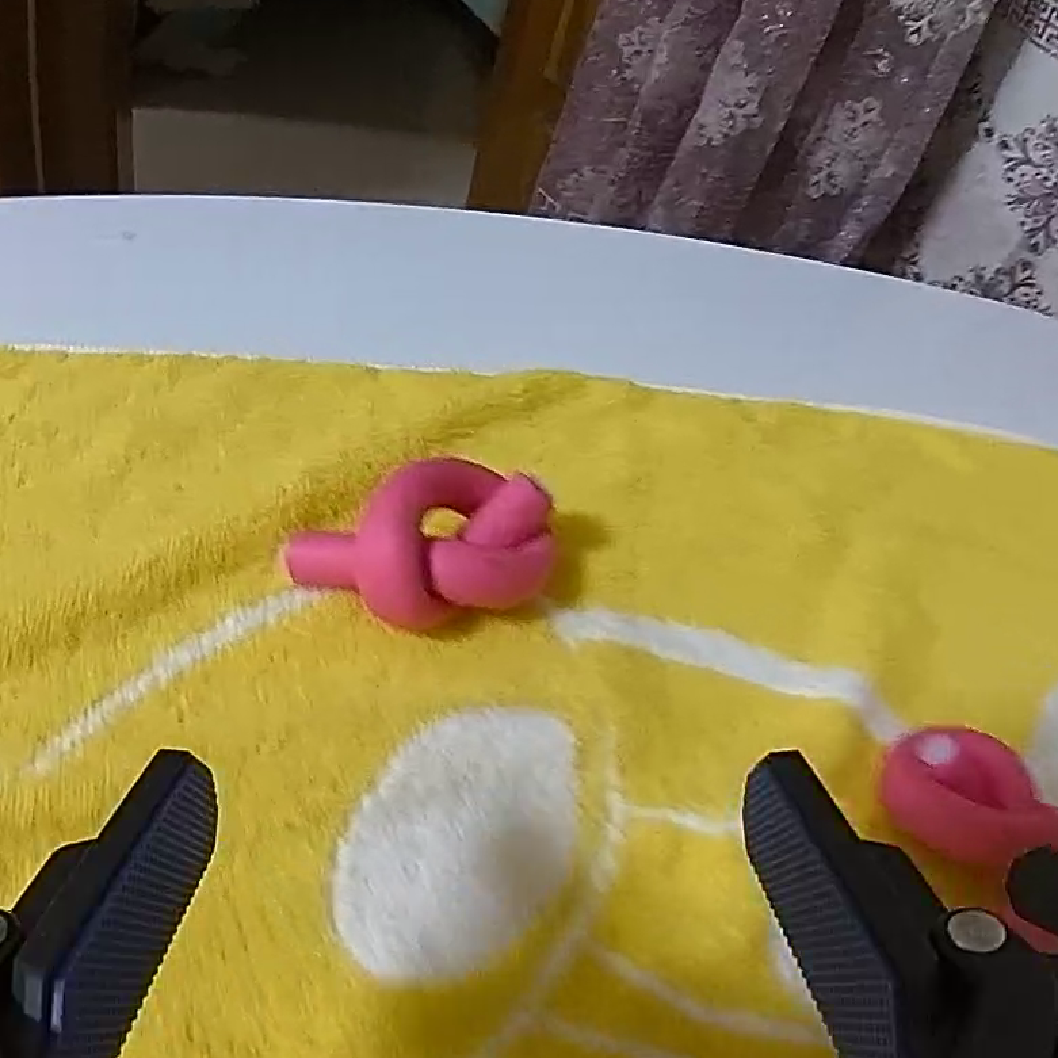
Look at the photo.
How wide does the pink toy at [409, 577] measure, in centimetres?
4.1 centimetres
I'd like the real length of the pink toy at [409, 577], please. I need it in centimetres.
7.3 centimetres
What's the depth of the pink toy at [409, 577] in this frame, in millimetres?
207 millimetres
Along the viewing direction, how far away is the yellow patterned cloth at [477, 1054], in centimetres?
14.7 centimetres
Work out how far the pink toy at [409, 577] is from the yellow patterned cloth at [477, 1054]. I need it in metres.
0.114 metres
